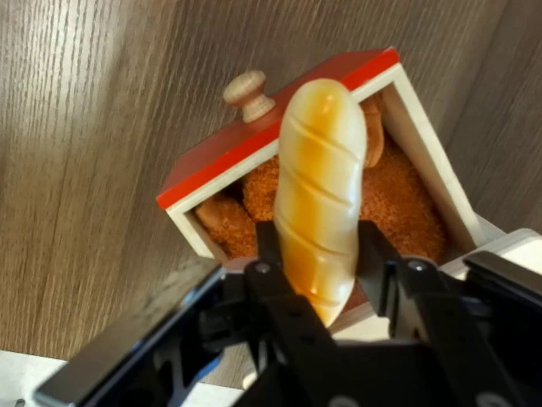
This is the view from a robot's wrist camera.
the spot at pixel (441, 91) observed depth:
0.263 m
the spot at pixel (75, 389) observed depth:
0.078 m
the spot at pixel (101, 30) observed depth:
0.225 m
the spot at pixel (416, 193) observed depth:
0.198 m
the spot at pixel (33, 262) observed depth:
0.273 m
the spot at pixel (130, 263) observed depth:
0.282 m
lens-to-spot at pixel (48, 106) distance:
0.237 m
